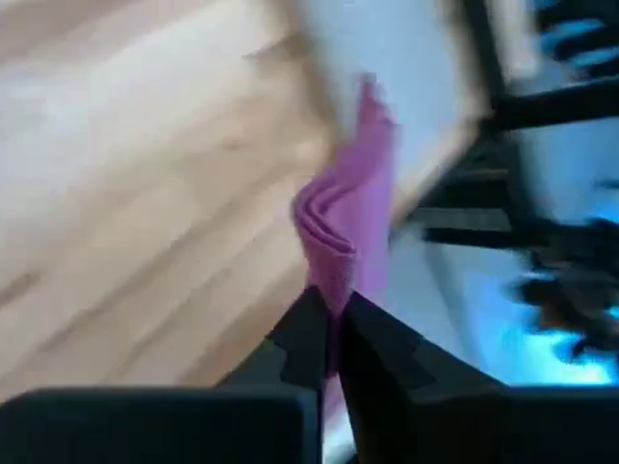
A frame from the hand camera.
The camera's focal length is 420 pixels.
In this image, the depth of the worktop at pixel 75,193 is roughly 11.2 inches.
The distance separating the spot at pixel 25,18 and the spot at pixel 48,291 is roughly 7.0 inches.
The spot at pixel 102,40 has a depth from the camera of 11.3 inches.
The depth of the spot at pixel 108,364 is 11.5 inches.
In this image, the depth of the spot at pixel 25,18 is roughly 10.2 inches.
From the viewpoint of this photo, the spot at pixel 330,92 is 15.9 inches away.
The worktop at pixel 75,193 and the spot at pixel 147,349 sit about 4.9 inches from each other.
